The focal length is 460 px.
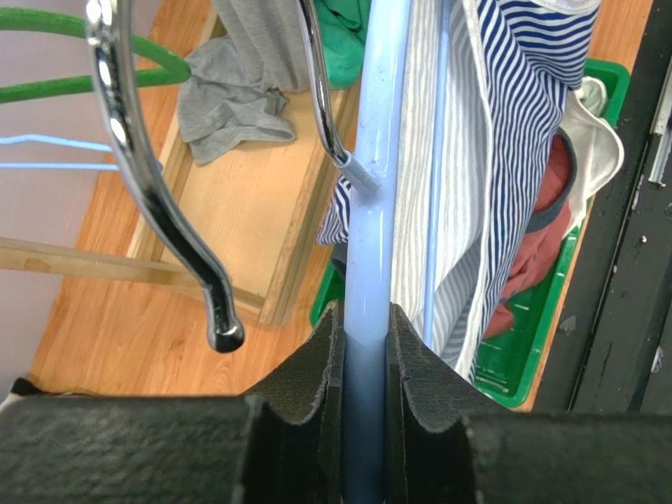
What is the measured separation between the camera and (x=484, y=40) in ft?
0.677

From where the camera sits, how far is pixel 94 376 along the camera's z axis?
27.36 inches

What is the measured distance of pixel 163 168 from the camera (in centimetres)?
64.6

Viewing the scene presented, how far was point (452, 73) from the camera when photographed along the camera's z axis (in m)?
0.191

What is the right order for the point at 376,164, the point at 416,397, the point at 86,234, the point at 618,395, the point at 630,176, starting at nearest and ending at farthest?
the point at 416,397 → the point at 376,164 → the point at 618,395 → the point at 630,176 → the point at 86,234

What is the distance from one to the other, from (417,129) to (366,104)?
5.1cm

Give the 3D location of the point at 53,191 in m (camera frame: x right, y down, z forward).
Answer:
(-0.411, -0.088, 0.692)

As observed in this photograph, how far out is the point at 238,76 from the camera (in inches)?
24.15

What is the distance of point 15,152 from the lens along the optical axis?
2.069 ft

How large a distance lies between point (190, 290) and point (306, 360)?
1.677 feet

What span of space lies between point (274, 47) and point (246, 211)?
22.2 centimetres

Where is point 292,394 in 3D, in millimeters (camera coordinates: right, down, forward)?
(-7, 24, 76)

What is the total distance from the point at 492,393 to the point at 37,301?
670 millimetres

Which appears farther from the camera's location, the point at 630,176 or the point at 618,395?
the point at 630,176

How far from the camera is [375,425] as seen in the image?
0.108 metres

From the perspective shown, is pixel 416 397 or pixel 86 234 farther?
pixel 86 234

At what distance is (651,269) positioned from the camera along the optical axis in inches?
18.24

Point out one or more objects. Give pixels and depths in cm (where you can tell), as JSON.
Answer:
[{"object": "blue bar", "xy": [369, 262], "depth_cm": 11.7}, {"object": "chrome hook", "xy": [152, 178]}]
